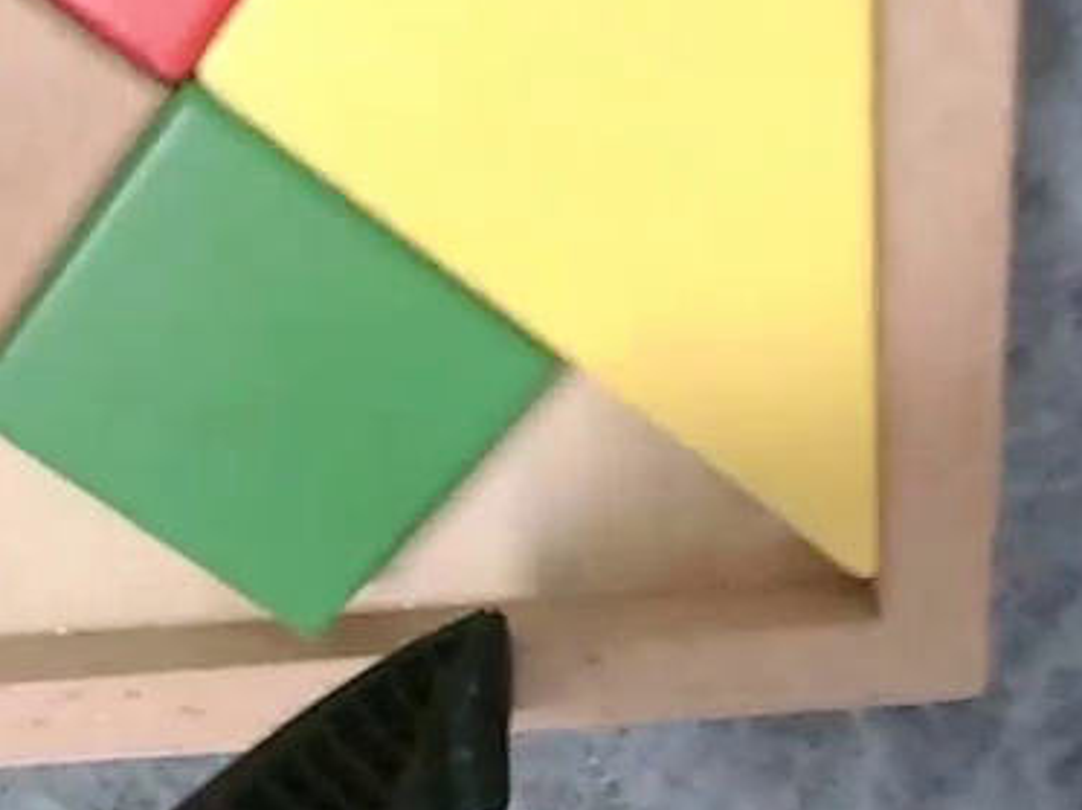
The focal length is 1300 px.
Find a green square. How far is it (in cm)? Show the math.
Position in the image: (253, 352)
Edge pixels: (73, 242), (430, 511)
Span in pixels = sqrt((430 - 73)^2 + (511 - 242)^2) = 447 px
Actual span: about 3.7 cm
Distance from the camera = focal length * actual span / span in pixels = 1300 * 3.7 / 447 = 10.8 cm
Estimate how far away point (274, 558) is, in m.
0.120
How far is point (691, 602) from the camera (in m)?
0.124
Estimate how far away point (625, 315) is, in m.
0.109
